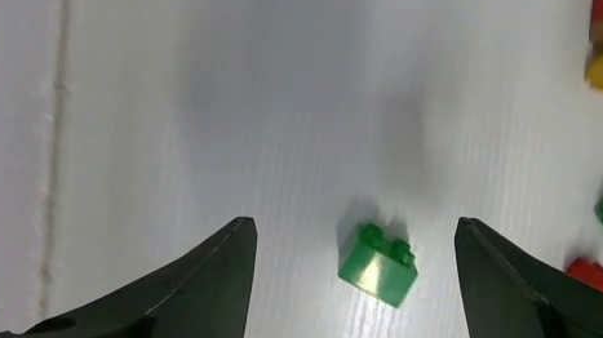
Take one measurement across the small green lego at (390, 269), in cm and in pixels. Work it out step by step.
Physical size ≈ 3.2 cm
Edges: (351, 247), (413, 282)
Size in pixels = √((413 − 351)² + (282 − 247)²) = 71 px
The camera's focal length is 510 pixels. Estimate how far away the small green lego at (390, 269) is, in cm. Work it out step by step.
Distance = focal length × physical size / size in pixels = 510 × 3.2 / 71 = 23.0 cm
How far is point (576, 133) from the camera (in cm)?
25.2
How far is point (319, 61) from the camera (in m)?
0.243
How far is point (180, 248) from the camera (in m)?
0.251
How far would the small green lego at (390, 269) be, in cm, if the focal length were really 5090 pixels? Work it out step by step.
Distance = focal length × physical size / size in pixels = 5090 × 3.2 / 71 = 229.4 cm
